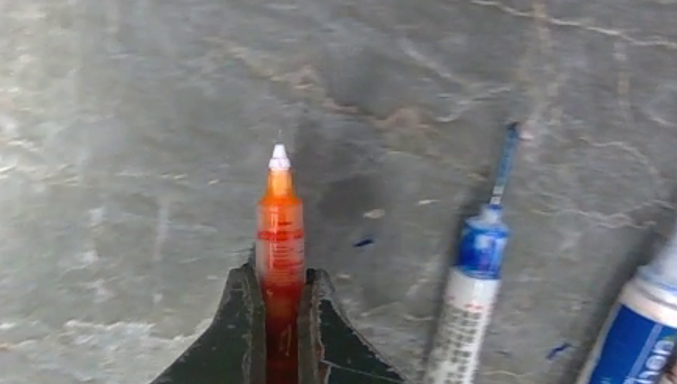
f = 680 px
Query: Depth estimate for point (198, 381), please.
Result: 83mm
Query: Camera-to-point (649, 339) range?
Result: 158mm
Query: Range to point (585, 149)?
Result: 156mm
Query: How far from the camera would you say point (141, 169) is?
Result: 147mm
Query: please estimate depth for point (607, 278)
Result: 168mm
Query: i need the depth for point (170, 142)
Result: 146mm
Query: How far off is point (331, 108) from whoever took this picture?
Result: 147mm
